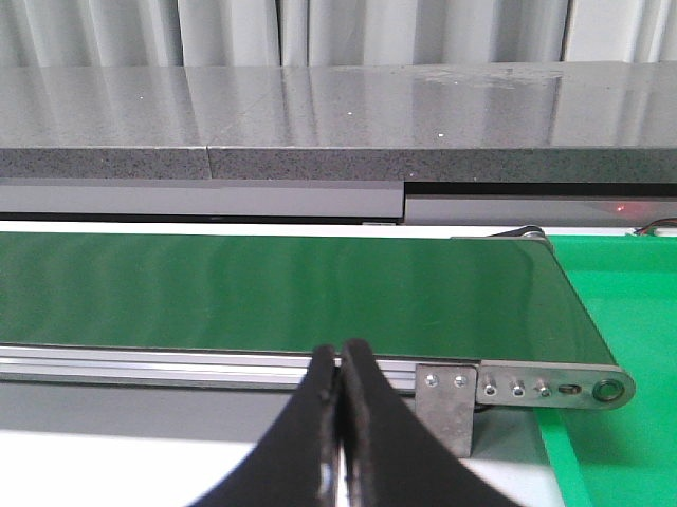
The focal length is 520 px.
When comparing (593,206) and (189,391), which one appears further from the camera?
(593,206)

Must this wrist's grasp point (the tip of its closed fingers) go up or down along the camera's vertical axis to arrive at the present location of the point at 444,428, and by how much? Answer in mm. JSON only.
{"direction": "down", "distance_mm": 80}

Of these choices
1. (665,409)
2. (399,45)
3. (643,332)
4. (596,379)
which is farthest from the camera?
(399,45)

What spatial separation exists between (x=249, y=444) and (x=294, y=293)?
0.101 metres

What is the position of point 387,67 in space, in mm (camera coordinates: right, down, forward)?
(111, -371, 1111)

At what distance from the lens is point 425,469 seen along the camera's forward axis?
68 millimetres

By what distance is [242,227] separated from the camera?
631 millimetres

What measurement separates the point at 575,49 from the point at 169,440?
112.9 centimetres

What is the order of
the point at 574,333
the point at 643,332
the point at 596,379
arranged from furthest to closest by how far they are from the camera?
the point at 643,332 > the point at 574,333 > the point at 596,379

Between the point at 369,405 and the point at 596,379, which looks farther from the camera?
the point at 596,379

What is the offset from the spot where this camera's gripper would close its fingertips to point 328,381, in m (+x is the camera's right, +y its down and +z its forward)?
(-0.004, -0.007, -0.023)

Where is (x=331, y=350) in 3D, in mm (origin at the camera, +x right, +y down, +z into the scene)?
(-1, 23, 110)

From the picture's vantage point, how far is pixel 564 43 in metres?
1.135

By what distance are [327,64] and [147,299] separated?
36.89 inches

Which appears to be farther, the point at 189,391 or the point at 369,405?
the point at 189,391

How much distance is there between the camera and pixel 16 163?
2.039 ft

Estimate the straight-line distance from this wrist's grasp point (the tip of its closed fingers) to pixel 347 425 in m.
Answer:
0.027

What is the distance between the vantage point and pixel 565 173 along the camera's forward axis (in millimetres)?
570

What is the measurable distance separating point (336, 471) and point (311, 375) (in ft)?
0.087

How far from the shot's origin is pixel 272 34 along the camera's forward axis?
1.159m

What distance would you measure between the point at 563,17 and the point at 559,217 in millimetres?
712

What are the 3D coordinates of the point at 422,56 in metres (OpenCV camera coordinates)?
(0.195, -0.414, 1.171)

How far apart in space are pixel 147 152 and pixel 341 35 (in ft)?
2.322

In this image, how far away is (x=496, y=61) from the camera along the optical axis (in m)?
1.176

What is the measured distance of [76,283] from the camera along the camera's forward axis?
38.1 centimetres

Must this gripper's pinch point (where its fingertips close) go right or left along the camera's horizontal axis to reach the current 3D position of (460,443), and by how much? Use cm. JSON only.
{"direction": "right", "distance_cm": 7.3}

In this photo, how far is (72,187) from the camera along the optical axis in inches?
25.20
